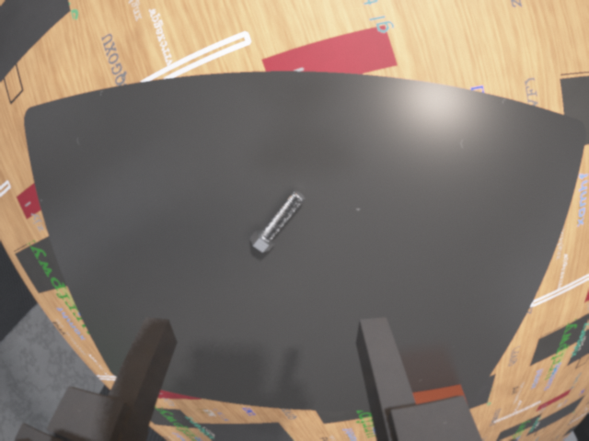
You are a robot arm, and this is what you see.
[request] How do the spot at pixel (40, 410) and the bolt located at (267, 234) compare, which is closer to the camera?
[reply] The bolt located at (267, 234).
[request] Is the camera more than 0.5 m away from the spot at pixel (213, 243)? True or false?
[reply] False.
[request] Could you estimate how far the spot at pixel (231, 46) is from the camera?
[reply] 0.142 m.
